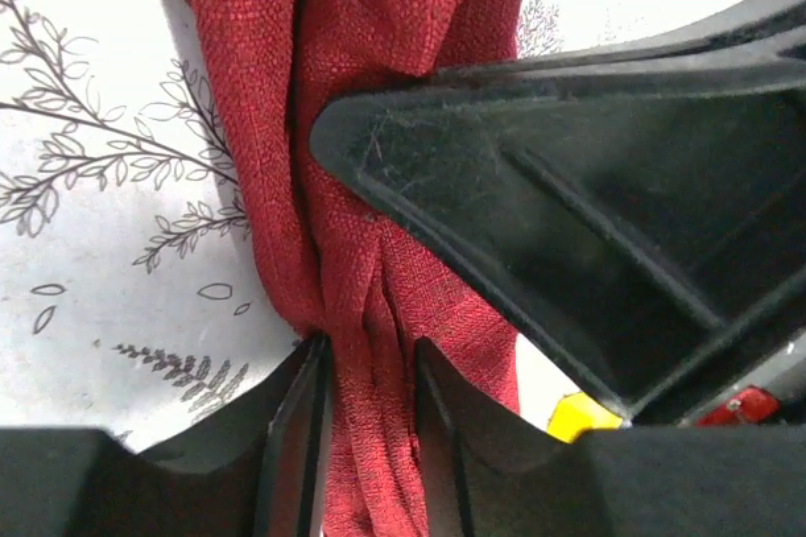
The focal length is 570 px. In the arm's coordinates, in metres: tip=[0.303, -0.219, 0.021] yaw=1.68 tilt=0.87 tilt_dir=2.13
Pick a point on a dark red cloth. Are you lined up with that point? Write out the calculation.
Dark red cloth: at (333, 21)
Going straight down, the gripper lands at: (367, 342)
Error right in the picture ≈ -0.018 m
Error up in the picture ≈ 0.080 m
Picture right, in the arm's axes = (cos(yaw), sin(yaw)) = (cos(1.68), sin(1.68)) = (-0.109, 0.994)
Picture up, in the arm's axes = (-sin(yaw), cos(yaw)) = (-0.994, -0.109)
Move = error right · picture right + error up · picture up = -0.018 · (-0.109, 0.994) + 0.080 · (-0.994, -0.109) = (-0.078, -0.027) m
New position = tip + move = (0.303, -0.219) + (-0.078, -0.027) = (0.225, -0.246) m
Distance to move = √((-0.078)² + (-0.027)²) = 0.083 m
Lined up (within 0.02 m)? 0.083 ≥ 0.02, so no
